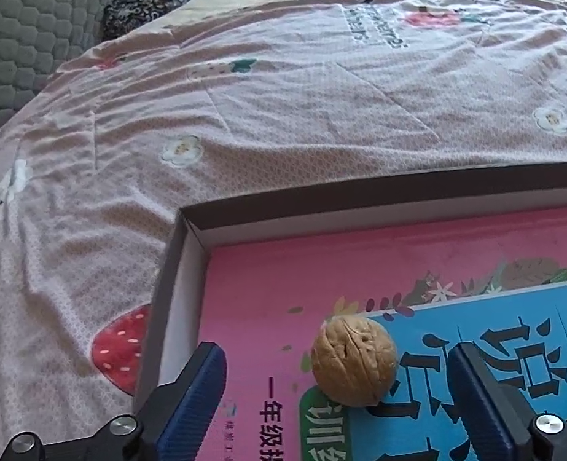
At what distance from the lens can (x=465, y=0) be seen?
1.490 ft

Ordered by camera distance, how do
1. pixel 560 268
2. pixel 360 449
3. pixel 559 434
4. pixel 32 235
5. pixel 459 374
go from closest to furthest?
pixel 559 434 → pixel 459 374 → pixel 360 449 → pixel 560 268 → pixel 32 235

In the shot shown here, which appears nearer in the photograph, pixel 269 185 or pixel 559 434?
pixel 559 434

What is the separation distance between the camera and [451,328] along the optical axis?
0.15 m

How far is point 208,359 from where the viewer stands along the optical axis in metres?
0.11

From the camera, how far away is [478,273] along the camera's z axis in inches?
6.36

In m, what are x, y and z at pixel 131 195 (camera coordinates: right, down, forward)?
(-0.108, -0.025, 0.253)

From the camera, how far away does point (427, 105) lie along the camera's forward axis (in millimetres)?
250

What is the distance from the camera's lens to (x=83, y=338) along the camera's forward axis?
0.608 feet

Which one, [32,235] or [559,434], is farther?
[32,235]

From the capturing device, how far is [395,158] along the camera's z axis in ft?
0.71

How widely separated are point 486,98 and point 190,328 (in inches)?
10.06

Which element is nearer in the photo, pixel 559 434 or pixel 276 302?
pixel 559 434

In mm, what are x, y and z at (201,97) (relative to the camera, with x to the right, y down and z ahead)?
(-77, -119, 324)

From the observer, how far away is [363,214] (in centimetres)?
18.9

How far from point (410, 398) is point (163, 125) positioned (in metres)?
0.28

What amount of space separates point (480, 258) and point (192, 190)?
0.580 feet

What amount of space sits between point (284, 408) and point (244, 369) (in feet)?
0.08

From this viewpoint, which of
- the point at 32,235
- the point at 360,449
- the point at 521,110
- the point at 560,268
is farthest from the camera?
the point at 32,235

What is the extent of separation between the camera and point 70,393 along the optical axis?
16.5 cm

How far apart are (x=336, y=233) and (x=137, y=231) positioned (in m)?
0.12

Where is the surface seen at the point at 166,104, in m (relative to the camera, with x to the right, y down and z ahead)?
(-0.112, -0.116, 0.331)

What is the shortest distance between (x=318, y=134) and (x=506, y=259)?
147mm
